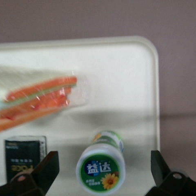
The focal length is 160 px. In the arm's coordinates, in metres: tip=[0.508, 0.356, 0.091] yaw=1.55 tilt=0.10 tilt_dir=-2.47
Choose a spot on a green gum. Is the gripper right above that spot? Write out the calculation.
Green gum: at (101, 165)
Where the gripper would land: (108, 147)
Offset right in the image: about -0.008 m
Offset up in the image: about -0.019 m
Image right, in the arm's axes = (cos(yaw), sin(yaw)) = (cos(1.55), sin(1.55)) = (0.021, 1.000)
Image up, in the arm's axes = (-sin(yaw), cos(yaw)) = (-1.000, 0.021)
Move = offset right * image right + offset up * image up = -0.008 * (0.021, 1.000) + (-0.019) * (-1.000, 0.021) = (0.019, -0.008) m
New position = tip + move = (0.508, 0.356) + (0.019, -0.008) = (0.527, 0.348) m
Length of the move = sqrt(0.019^2 + (-0.008)^2) = 0.021 m
Lined up (within 0.02 m)? 0.021 >= 0.02, so no
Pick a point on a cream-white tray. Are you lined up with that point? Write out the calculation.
Cream-white tray: at (118, 73)
Where the gripper would land: (108, 147)
Offset right in the image: about 0.008 m
Offset up in the image: about 0.086 m
Image right, in the arm's axes = (cos(yaw), sin(yaw)) = (cos(1.55), sin(1.55)) = (0.021, 1.000)
Image up, in the arm's axes = (-sin(yaw), cos(yaw)) = (-1.000, 0.021)
Move = offset right * image right + offset up * image up = 0.008 * (0.021, 1.000) + 0.086 * (-1.000, 0.021) = (-0.086, 0.010) m
New position = tip + move = (0.508, 0.356) + (-0.086, 0.010) = (0.422, 0.366) m
Length of the move = sqrt((-0.086)^2 + 0.010^2) = 0.087 m
Lined up (within 0.02 m)? 0.087 >= 0.02, so no
